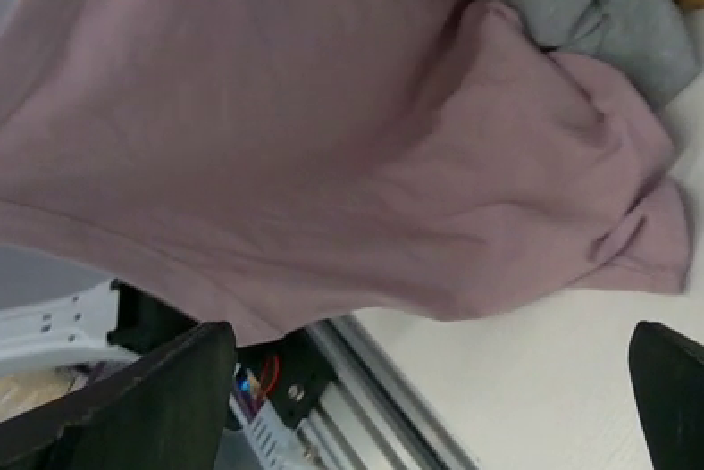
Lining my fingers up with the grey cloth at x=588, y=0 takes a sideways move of 98 mm to the right.
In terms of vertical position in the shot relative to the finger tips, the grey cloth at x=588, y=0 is further up.
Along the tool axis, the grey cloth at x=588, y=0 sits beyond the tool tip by 323 mm.
